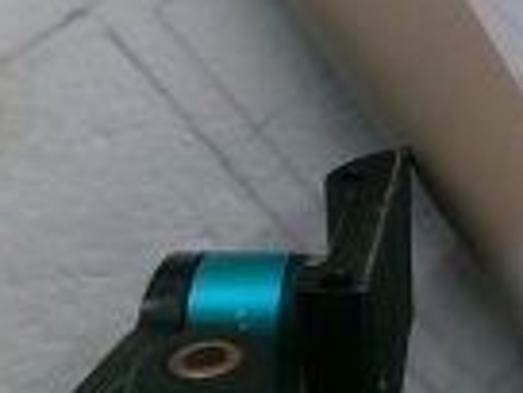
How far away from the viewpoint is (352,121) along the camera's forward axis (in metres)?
0.115

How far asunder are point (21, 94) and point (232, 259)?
0.052m

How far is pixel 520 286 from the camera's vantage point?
9.0 centimetres

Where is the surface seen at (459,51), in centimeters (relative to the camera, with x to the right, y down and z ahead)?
(2.3, -1.7, 9.4)

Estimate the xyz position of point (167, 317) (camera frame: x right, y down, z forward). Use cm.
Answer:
(-0.8, 1.1, 8.1)

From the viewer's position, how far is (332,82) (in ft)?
0.389

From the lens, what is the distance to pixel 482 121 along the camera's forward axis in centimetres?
9.2

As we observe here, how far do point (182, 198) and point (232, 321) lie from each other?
0.038 metres

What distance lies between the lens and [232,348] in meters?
0.073

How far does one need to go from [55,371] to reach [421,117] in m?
0.054

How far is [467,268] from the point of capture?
9.7 cm

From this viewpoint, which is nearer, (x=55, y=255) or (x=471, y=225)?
(x=471, y=225)

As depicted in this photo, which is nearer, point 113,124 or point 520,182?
point 520,182

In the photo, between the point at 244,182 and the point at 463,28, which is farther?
the point at 244,182

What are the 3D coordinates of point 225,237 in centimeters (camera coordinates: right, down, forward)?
(-0.4, 0.5, 11.3)

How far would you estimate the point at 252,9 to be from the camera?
123mm

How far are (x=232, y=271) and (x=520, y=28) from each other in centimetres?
6.3

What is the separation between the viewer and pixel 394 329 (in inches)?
3.13

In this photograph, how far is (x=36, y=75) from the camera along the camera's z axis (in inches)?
4.84

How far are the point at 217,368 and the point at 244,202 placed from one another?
0.149 ft
